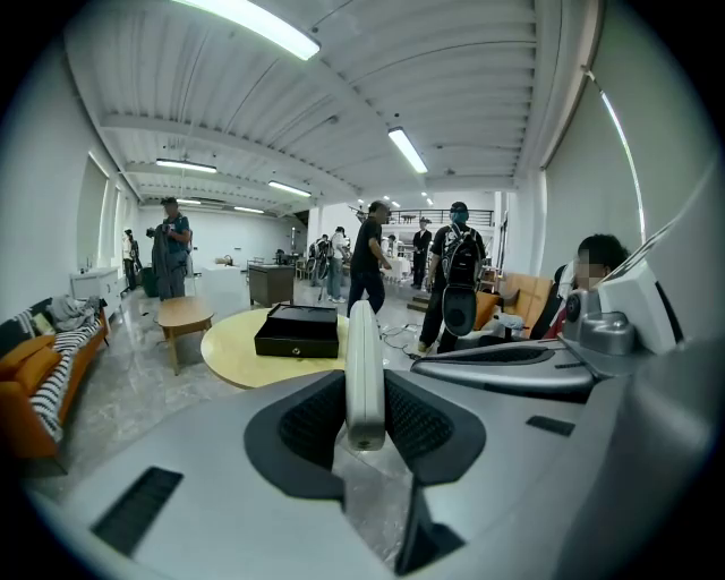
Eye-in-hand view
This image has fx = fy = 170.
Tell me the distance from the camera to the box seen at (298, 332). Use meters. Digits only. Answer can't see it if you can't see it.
0.61
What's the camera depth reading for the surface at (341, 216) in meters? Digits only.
5.71
